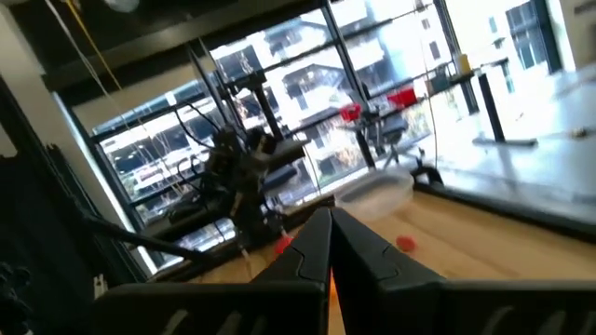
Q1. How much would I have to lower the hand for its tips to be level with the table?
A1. About 0.232 meters.

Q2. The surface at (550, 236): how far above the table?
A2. About 0.000 meters.

